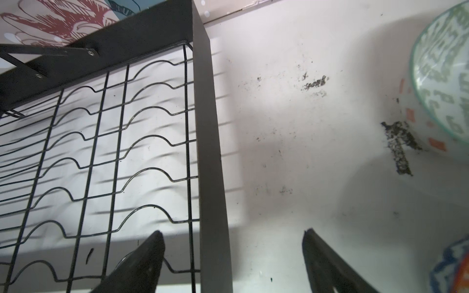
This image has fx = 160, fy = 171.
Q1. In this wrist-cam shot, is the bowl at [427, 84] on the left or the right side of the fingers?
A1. Right

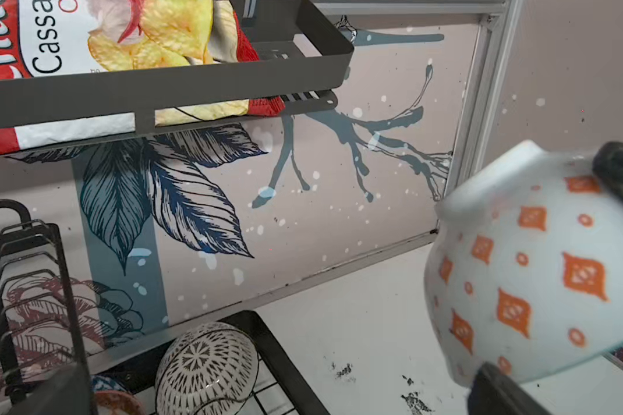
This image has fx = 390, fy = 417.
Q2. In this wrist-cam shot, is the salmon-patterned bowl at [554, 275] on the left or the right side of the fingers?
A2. Right

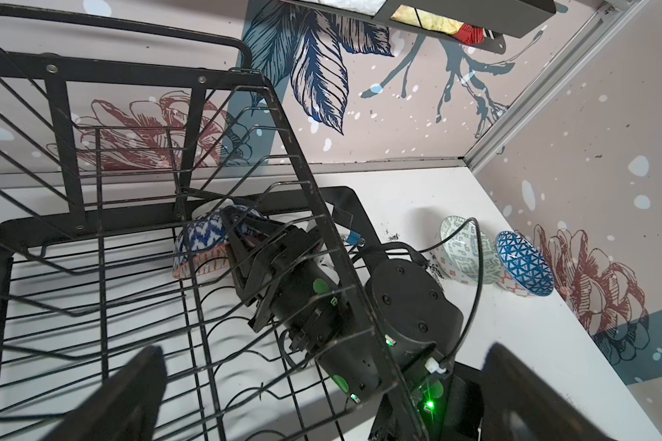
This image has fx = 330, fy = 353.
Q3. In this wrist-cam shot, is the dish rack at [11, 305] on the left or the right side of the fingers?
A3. Left

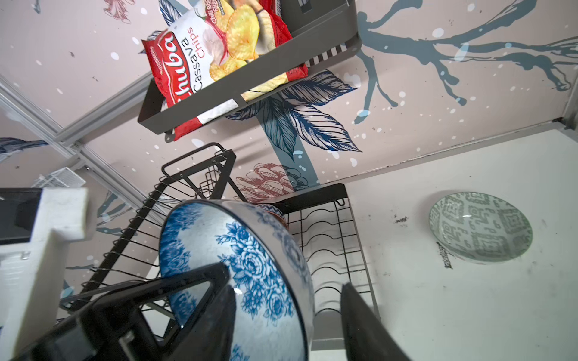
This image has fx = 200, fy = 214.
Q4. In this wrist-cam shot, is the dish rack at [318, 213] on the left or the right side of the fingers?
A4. Right

